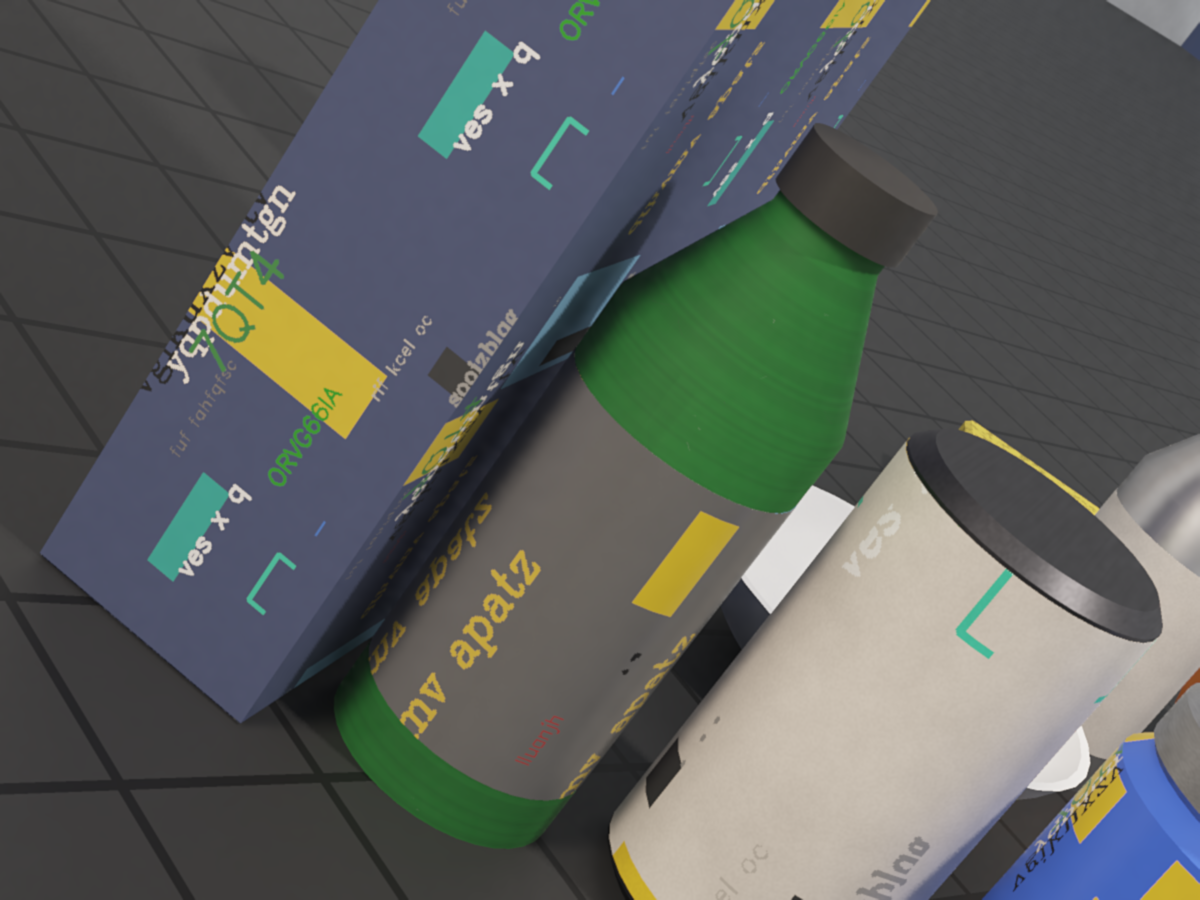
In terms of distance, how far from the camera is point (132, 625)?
43.0 centimetres

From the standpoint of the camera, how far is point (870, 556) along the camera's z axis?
42.5 centimetres

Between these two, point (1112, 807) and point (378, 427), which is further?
point (1112, 807)

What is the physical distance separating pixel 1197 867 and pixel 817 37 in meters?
0.191

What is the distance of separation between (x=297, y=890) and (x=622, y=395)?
0.114 meters

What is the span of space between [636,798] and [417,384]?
120 millimetres

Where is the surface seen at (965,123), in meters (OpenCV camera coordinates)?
(0.318, -0.284, 1.805)

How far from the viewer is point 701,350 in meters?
0.400

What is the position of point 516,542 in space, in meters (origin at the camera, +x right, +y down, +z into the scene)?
(-0.017, 0.019, 0.420)

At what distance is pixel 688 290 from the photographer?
406mm

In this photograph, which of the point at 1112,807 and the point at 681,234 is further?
the point at 681,234

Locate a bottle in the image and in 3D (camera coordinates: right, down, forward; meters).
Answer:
(629, 503), at (0.006, 0.011, 0.408)

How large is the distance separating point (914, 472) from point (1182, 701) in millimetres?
77

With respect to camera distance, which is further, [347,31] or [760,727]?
[347,31]

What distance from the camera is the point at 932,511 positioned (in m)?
0.416

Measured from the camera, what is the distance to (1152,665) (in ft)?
2.124

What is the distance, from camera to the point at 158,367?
0.416 meters

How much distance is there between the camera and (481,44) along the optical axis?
0.382m
